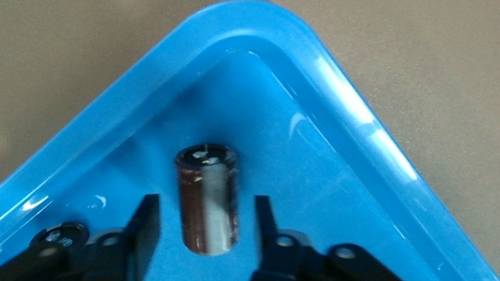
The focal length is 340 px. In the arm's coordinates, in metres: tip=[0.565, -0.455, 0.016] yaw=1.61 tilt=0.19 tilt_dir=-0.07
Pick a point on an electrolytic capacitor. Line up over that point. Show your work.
Electrolytic capacitor: pixel (206, 200)
Where the gripper would land: (205, 224)
Error right in the image ≈ 0.002 m
Error up in the image ≈ 0.018 m
Image right, in the arm's axes = (cos(yaw), sin(yaw)) = (cos(1.61), sin(1.61)) = (-0.039, 0.999)
Image up, in the arm's axes = (-sin(yaw), cos(yaw)) = (-0.999, -0.039)
Move = error right × image right + error up × image up = 0.002 × (-0.039, 0.999) + 0.018 × (-0.999, -0.039) = (-0.018, 0.001) m
New position = tip + move = (0.565, -0.455) + (-0.018, 0.001) = (0.547, -0.454) m
Length of the move = √((-0.018)² + 0.001²) = 0.018 m
Already lined up (within 0.02 m)? 0.018 < 0.02, so yes
